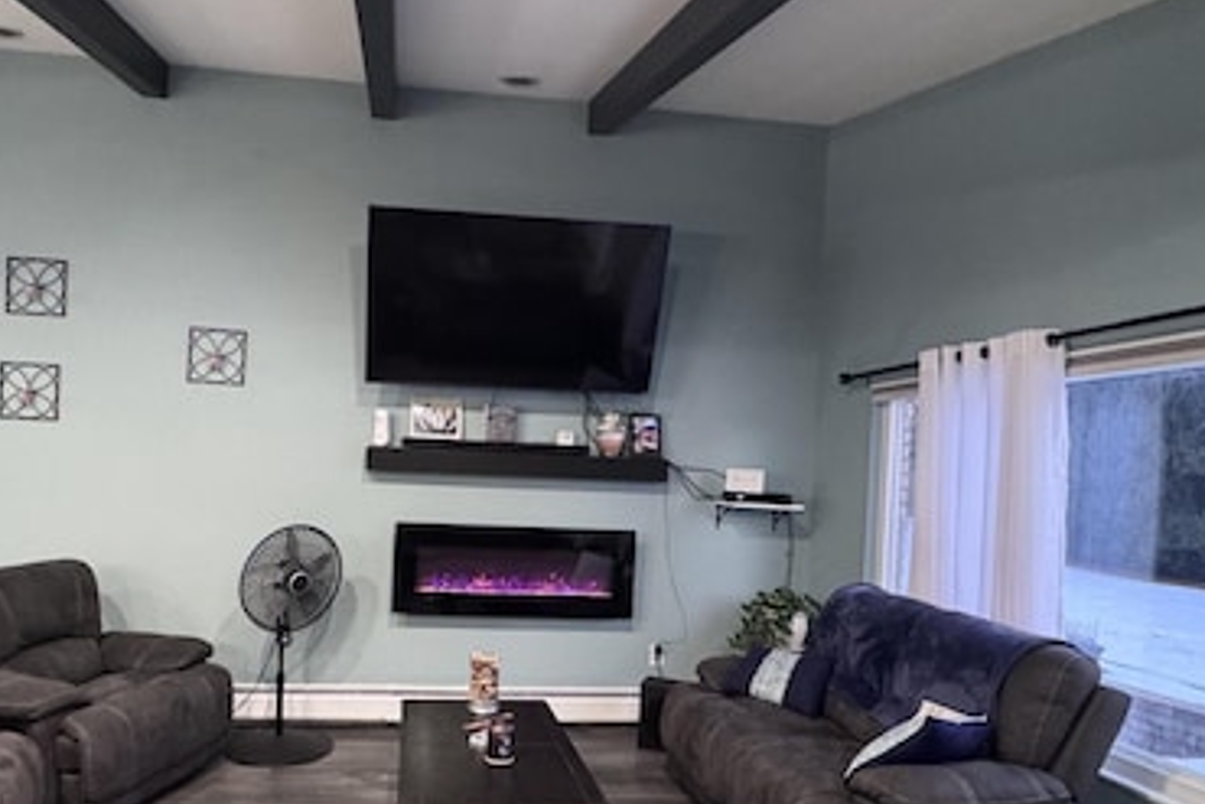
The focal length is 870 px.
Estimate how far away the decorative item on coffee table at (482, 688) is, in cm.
317.2
